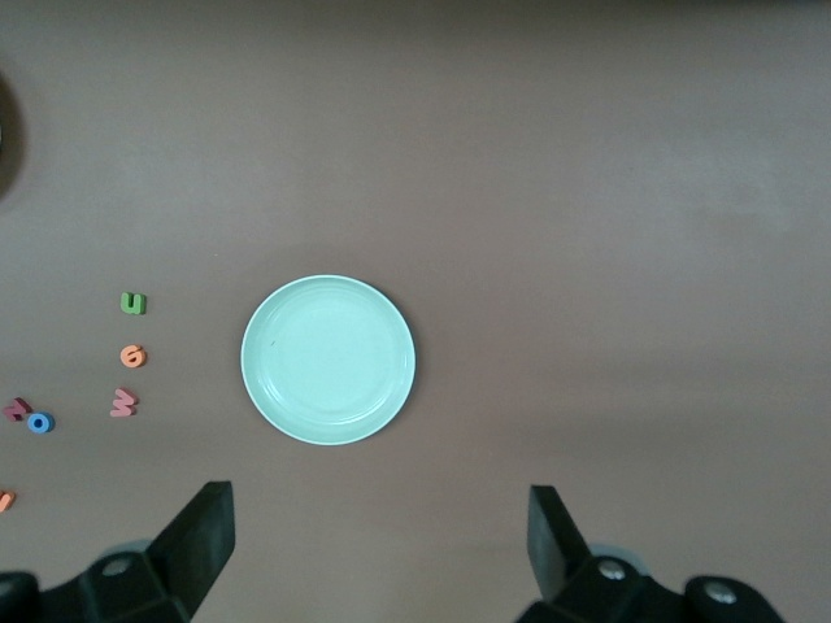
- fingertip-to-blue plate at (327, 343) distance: 44cm
